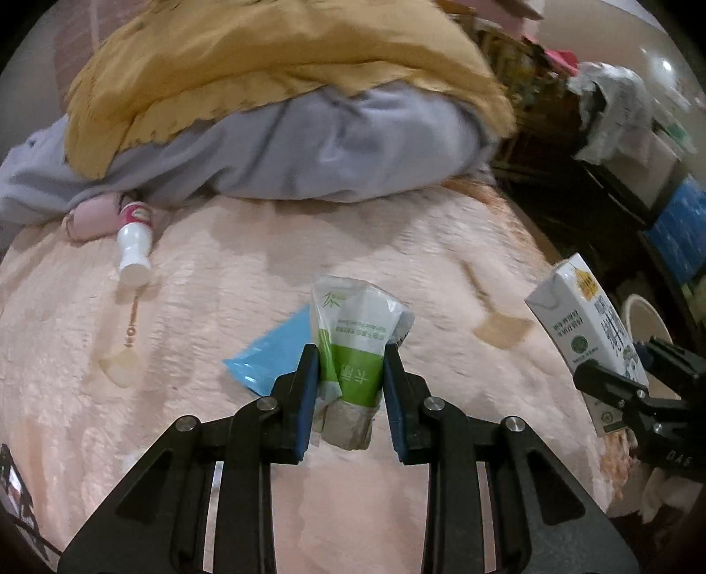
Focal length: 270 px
Seen from the camera, the spot at pixel (358, 443) lies at a depth of 10 centimeters.
The spot at pixel (289, 209) lies at roughly 32 centimeters from the camera.
A straight line from the spot at pixel (377, 199) to the spot at pixel (513, 414) would be 28 centimeters long.
